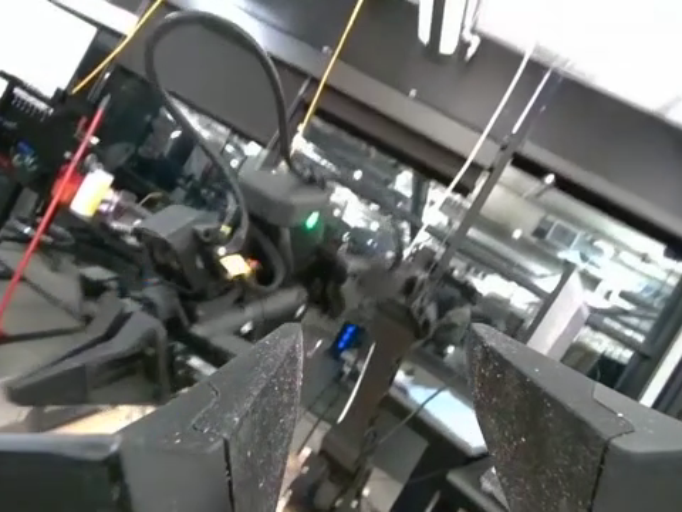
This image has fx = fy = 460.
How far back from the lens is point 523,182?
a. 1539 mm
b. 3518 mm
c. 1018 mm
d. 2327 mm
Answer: b. 3518 mm
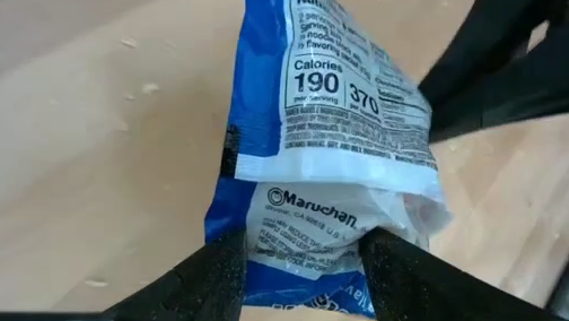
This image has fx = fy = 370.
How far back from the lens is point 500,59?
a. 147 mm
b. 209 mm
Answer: a. 147 mm
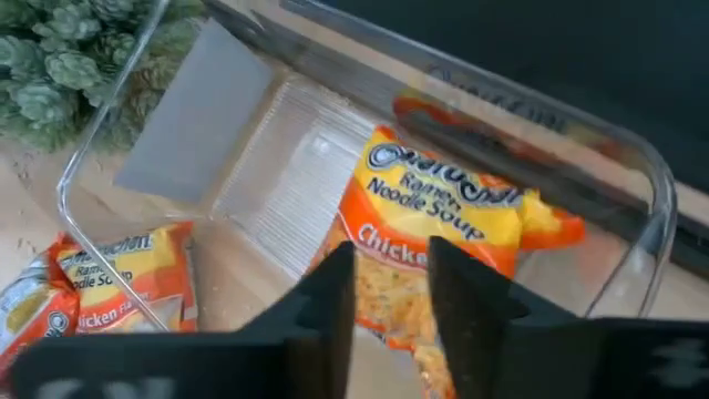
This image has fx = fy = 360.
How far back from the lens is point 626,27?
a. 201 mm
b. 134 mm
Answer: a. 201 mm
